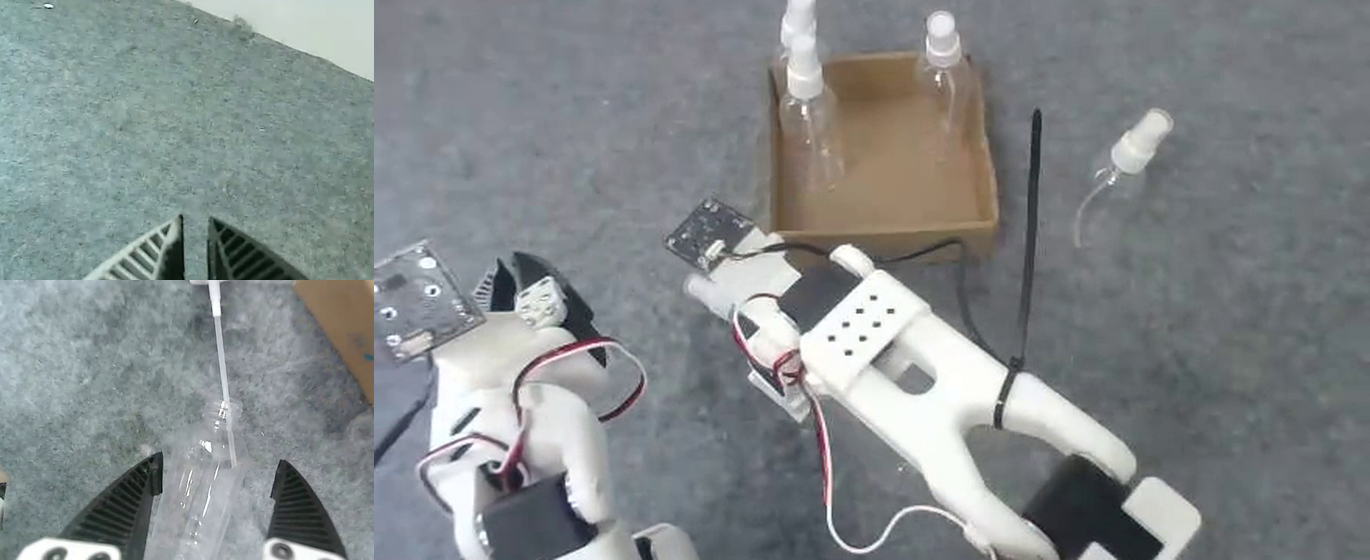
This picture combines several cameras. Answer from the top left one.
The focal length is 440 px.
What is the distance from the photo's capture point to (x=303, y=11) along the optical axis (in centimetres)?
54.9

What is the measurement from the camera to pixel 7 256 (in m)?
0.30

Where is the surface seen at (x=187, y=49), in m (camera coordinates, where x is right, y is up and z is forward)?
(0.000, 0.101, 0.498)

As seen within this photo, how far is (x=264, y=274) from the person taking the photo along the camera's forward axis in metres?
0.10

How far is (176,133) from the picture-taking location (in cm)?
41.3

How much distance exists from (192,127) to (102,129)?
0.276ft

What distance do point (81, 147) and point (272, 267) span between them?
290 mm

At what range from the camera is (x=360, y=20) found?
52.4 centimetres

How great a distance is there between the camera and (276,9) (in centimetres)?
56.2

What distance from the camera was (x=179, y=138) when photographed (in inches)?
16.13

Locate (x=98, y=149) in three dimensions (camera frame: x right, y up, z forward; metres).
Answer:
(-0.074, -0.009, 0.376)

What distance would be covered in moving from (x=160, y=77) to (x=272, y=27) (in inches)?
8.01

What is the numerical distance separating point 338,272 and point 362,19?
0.32m

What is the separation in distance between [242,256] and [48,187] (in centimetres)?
25.2

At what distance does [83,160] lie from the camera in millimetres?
364

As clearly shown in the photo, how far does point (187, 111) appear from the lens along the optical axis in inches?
17.15

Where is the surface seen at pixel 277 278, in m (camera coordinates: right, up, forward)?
(0.021, -0.033, 0.101)
